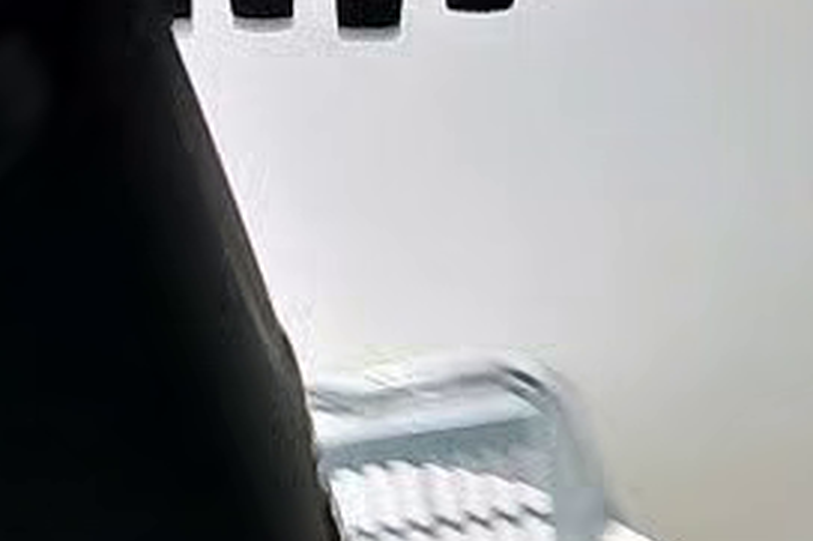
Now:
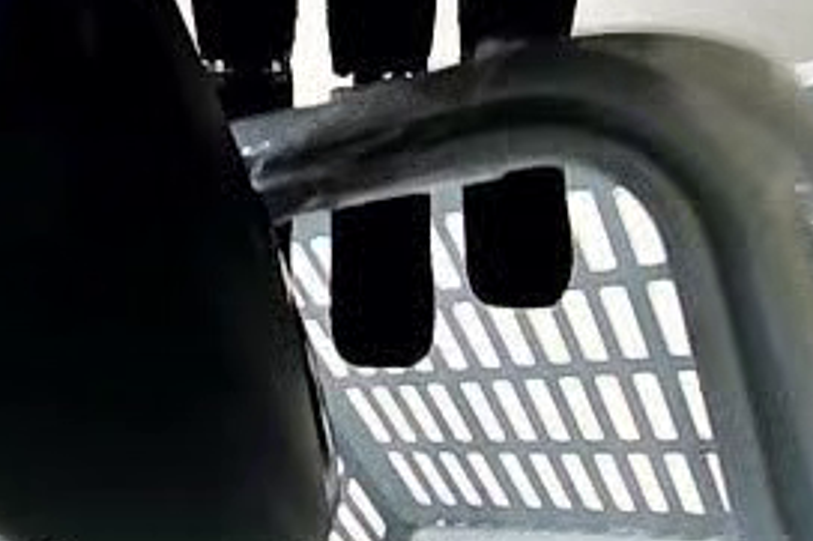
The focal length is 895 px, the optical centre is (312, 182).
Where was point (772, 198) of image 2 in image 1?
moved
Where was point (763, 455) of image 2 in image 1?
moved
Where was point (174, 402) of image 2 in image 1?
on the gripper
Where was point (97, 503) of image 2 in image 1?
on the gripper
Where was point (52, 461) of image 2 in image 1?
on the gripper
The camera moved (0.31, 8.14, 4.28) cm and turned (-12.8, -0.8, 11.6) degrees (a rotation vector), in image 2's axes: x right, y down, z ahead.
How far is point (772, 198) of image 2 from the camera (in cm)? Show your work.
In image 1: it moved, so can't triangulate
Depth by eye ~ 7.5 cm
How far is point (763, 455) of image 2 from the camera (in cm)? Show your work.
In image 1: it moved, so can't triangulate
Depth by eye ~ 8.5 cm
